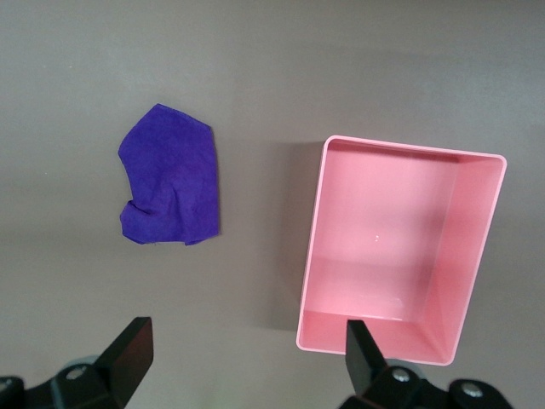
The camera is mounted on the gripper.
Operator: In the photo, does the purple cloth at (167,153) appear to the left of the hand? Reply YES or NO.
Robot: YES
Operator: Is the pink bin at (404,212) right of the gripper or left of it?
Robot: Right
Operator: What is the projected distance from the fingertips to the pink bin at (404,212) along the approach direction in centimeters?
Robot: 38.5 cm
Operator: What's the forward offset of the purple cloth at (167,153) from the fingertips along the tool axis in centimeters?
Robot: 38.3 cm
